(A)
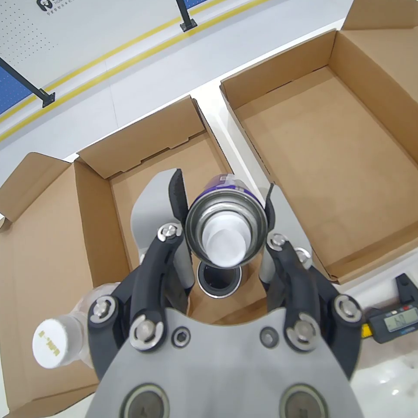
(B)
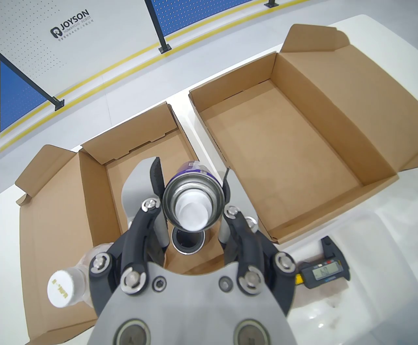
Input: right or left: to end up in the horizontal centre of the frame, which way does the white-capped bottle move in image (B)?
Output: Right.
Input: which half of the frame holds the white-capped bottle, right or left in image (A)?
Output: Left.
